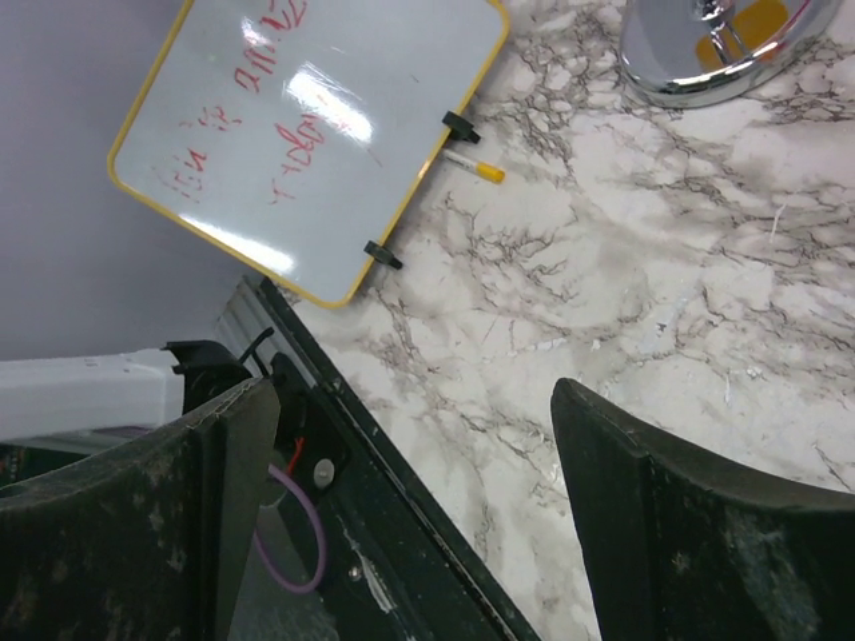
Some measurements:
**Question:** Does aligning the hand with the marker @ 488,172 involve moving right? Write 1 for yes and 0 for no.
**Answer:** 1

